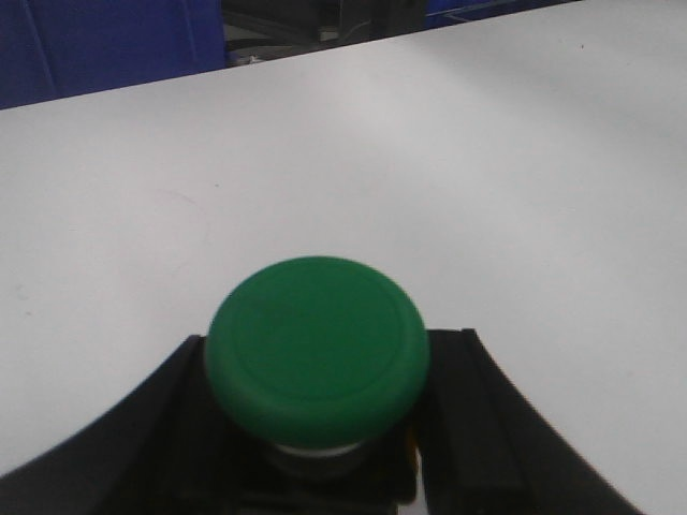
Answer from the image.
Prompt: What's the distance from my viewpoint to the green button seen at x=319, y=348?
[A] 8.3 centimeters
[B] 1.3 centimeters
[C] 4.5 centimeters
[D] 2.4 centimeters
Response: [A]

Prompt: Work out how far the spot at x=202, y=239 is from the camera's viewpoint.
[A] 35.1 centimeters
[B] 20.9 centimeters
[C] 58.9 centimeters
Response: [B]

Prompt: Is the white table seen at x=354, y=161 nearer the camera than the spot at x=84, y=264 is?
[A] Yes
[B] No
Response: [B]

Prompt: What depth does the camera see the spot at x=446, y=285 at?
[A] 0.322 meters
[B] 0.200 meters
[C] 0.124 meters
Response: [B]

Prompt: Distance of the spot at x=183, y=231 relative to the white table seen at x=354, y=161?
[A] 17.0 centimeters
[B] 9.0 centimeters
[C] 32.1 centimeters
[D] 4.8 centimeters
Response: [B]

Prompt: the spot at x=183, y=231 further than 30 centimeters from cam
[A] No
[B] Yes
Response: [A]

